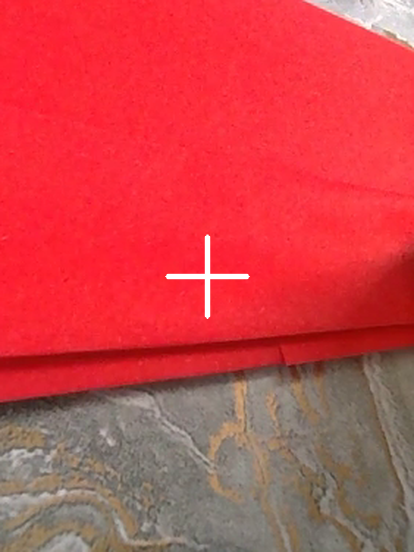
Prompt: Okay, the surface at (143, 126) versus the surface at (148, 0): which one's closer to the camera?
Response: the surface at (143, 126)

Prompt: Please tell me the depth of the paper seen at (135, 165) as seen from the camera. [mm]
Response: about 97 mm

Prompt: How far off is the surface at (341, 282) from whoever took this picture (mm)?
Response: about 86 mm

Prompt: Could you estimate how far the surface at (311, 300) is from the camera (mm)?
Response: about 84 mm

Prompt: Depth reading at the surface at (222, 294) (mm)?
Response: about 84 mm

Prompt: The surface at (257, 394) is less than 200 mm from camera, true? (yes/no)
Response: yes

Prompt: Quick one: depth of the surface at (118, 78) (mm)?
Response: about 111 mm

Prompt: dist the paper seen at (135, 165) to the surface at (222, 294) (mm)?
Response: about 29 mm

